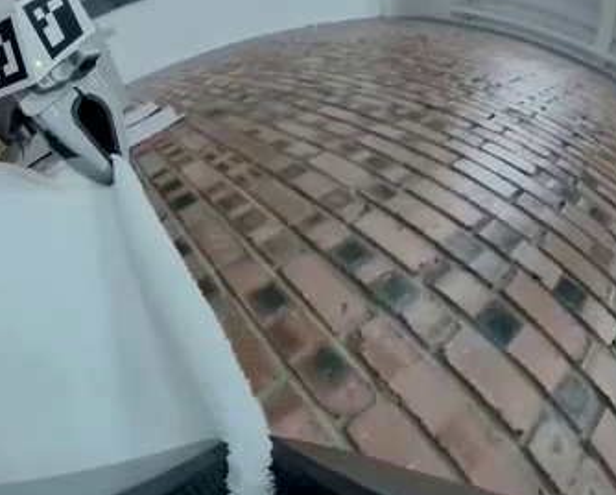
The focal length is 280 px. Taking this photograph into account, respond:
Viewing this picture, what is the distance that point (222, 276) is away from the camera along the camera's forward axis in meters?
0.337

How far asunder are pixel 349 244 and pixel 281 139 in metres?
0.339

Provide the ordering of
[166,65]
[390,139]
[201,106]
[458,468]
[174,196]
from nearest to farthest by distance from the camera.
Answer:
1. [458,468]
2. [174,196]
3. [390,139]
4. [201,106]
5. [166,65]

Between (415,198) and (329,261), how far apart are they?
0.590 ft

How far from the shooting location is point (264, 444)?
0.272 feet

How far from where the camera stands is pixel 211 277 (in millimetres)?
336

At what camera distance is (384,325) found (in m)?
0.279

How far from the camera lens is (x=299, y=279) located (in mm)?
326

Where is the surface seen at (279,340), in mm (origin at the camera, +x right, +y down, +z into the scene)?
(-28, 95, 272)

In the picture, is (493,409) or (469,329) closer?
(493,409)

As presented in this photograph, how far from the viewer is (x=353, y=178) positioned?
0.464 m

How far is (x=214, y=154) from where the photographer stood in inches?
22.84

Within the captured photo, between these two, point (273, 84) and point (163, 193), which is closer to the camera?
point (163, 193)

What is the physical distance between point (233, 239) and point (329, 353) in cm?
21.1

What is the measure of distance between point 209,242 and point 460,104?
0.738 m

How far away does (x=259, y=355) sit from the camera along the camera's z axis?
10.28 inches

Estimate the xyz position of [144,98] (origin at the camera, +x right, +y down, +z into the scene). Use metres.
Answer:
(-0.732, -0.741, 1.144)

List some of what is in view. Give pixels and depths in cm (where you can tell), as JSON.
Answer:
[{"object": "white cloth", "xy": [21, 318]}, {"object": "brick wall", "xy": [498, 263], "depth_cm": 32.9}]
